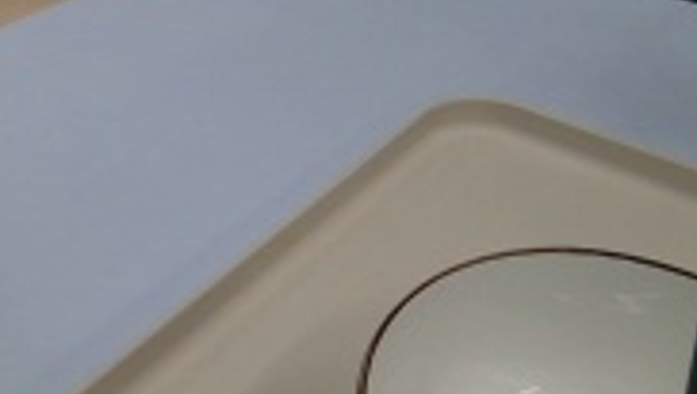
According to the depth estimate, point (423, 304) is 203 millimetres from the camera.
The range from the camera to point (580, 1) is 520 millimetres.
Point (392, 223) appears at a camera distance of 328 millimetres.
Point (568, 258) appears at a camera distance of 220 millimetres.
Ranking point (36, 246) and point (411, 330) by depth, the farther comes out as point (36, 246).
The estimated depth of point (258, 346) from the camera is 268 millimetres.
